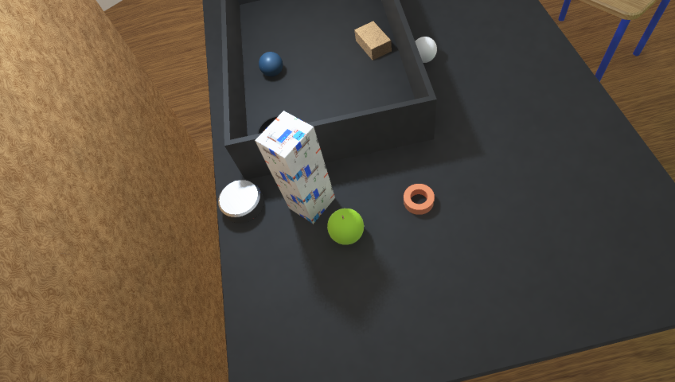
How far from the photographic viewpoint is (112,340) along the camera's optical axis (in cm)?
93.2

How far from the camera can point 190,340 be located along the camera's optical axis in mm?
1309

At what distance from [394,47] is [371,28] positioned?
7.1 cm

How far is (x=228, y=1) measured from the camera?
1.088 m

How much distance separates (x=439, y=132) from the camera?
2.987 ft

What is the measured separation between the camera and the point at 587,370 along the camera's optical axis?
1381 mm

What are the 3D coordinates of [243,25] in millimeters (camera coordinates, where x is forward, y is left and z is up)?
(1178, 250, 442)

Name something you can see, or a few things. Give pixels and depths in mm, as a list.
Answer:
- can [241,201]: 852 mm
- box [372,40]: 1026 mm

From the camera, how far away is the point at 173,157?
60.92 inches

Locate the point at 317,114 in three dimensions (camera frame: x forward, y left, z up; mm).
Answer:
(979, 43, 169)

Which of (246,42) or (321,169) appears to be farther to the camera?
(246,42)

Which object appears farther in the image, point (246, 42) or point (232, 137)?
point (246, 42)

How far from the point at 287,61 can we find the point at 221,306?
3.251 ft

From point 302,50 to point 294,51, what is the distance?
20 millimetres

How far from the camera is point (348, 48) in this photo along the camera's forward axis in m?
1.075

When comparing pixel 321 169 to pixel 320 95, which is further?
pixel 320 95

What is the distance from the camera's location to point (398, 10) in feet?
3.089

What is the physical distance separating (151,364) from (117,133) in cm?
60.6
